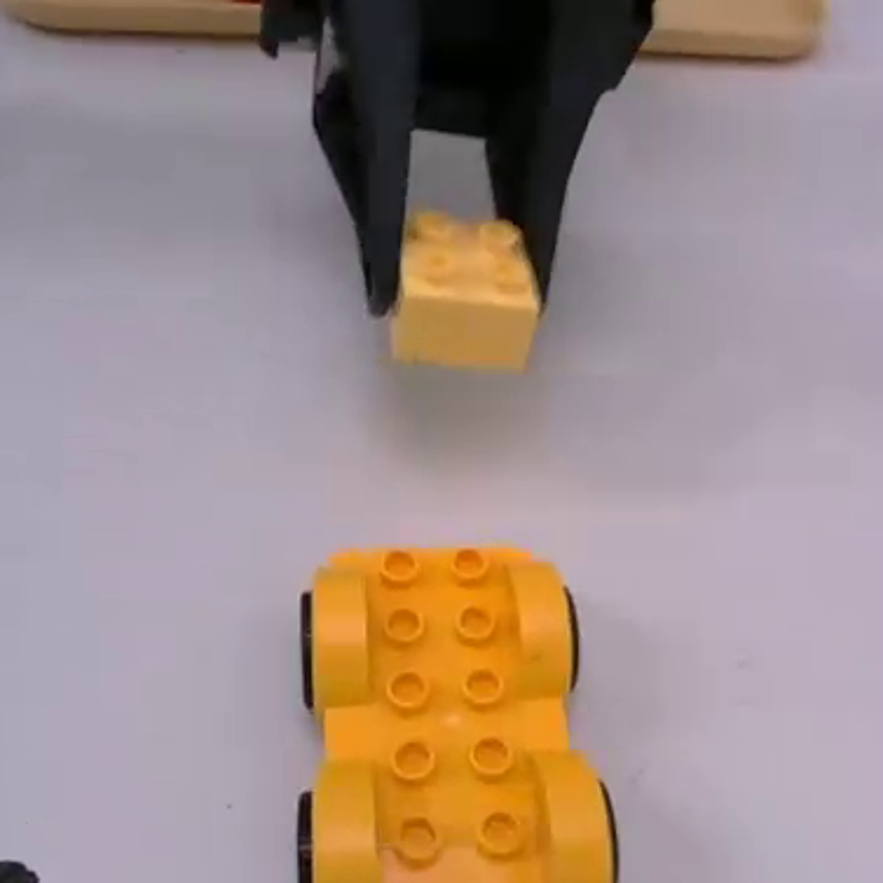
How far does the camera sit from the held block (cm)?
21.0 centimetres
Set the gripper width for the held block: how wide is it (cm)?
3.2 centimetres
